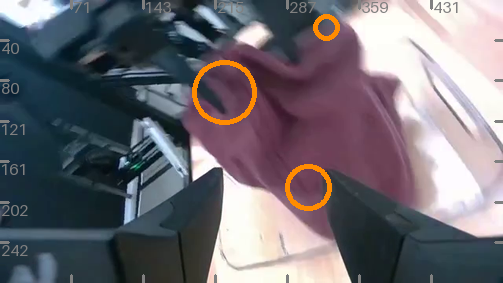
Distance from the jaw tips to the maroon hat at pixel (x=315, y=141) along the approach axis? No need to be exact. Approximately 4in.
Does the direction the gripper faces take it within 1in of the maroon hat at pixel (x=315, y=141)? Nope.
